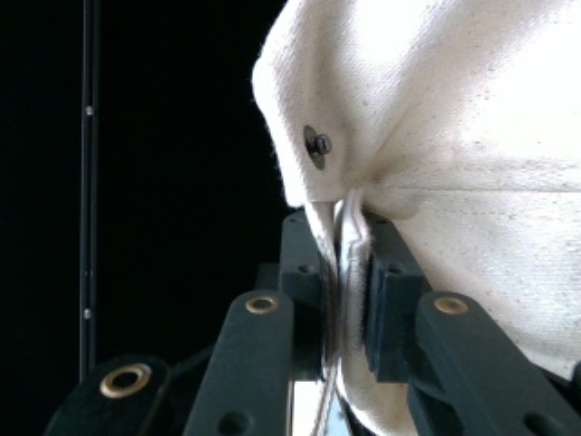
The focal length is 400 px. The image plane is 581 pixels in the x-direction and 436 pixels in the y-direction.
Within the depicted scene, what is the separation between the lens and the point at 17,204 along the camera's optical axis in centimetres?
98.2

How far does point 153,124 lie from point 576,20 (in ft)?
3.552

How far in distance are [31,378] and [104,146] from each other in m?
0.624

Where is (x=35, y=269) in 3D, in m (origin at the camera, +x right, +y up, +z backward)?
(-0.644, -0.131, -1.004)

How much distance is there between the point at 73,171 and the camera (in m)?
1.016

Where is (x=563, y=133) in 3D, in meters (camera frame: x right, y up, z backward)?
(0.098, 0.030, -0.137)

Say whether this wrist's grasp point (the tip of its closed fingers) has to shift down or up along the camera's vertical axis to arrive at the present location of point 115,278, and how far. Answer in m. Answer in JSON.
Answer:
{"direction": "down", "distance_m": 0.155}

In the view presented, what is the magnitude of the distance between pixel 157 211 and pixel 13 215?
335mm

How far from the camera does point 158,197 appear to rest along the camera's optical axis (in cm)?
109.7

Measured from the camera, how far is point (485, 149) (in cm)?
14.7

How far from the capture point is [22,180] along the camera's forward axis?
0.982 m

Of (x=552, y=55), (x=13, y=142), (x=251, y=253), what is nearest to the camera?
(x=552, y=55)

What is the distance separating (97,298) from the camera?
3.448ft

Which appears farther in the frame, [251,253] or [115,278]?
[251,253]

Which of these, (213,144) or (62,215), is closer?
(62,215)

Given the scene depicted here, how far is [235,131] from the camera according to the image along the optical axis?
117.2cm

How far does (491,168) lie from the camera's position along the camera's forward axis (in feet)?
0.486

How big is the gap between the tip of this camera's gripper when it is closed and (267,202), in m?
1.103

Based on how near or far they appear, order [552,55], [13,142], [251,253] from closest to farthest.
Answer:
[552,55] < [13,142] < [251,253]

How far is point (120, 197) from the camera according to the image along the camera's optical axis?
1.060m

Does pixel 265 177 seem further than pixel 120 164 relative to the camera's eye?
Yes

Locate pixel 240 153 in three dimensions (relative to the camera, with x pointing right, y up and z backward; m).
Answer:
(-0.148, 0.192, -1.179)

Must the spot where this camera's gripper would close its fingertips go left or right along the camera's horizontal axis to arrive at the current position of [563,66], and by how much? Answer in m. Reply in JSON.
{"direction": "right", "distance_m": 0.083}

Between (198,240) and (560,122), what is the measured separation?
107.2 cm

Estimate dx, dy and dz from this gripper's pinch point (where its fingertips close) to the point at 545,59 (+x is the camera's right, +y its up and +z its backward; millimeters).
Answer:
(77, 64, -22)

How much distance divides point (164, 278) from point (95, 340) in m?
0.234

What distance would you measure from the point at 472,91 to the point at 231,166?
3.480 feet
